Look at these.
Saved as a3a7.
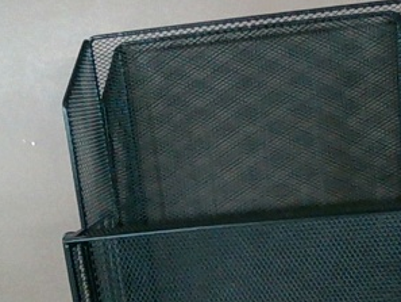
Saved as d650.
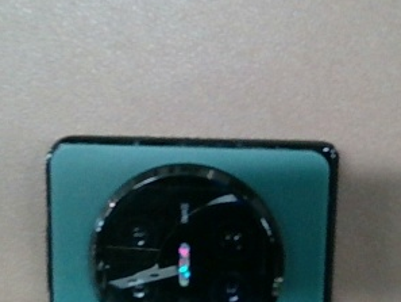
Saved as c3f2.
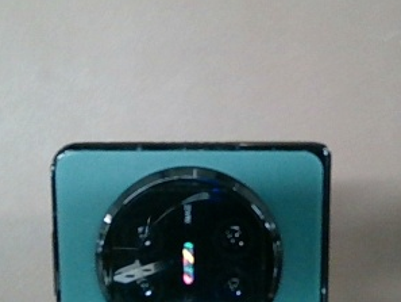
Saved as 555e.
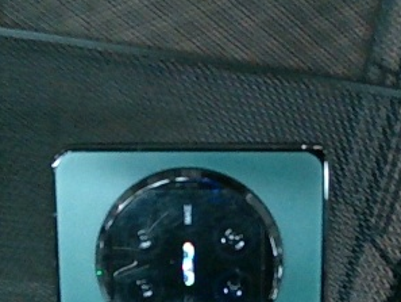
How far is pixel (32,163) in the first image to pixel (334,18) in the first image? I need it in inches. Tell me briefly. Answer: Looks like 11.9 inches.
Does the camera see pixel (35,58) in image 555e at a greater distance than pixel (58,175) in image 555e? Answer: yes
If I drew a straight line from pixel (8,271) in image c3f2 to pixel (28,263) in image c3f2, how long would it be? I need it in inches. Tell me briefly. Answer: Around 0.5 inches.
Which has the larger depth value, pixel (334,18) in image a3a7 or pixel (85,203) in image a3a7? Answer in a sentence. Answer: The more distant is pixel (334,18) in image a3a7.
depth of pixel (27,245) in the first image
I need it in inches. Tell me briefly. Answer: Close to 20.0 inches.
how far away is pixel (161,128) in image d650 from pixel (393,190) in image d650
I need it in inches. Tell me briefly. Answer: About 2.4 inches apart.
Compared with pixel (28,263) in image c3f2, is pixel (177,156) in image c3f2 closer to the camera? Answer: yes
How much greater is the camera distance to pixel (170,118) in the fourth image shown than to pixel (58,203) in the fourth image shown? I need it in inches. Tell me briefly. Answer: by 7.6 inches
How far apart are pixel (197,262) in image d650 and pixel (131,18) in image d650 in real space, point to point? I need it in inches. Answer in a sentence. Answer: The distance is about 2.5 inches.
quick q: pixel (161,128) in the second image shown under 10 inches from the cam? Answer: yes
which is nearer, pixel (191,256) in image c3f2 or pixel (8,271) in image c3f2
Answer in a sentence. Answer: It looks like pixel (191,256) in image c3f2 is nearer.
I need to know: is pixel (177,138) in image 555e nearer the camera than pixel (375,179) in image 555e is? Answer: no
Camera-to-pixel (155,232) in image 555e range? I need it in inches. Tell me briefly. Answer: Roughly 5.2 inches.
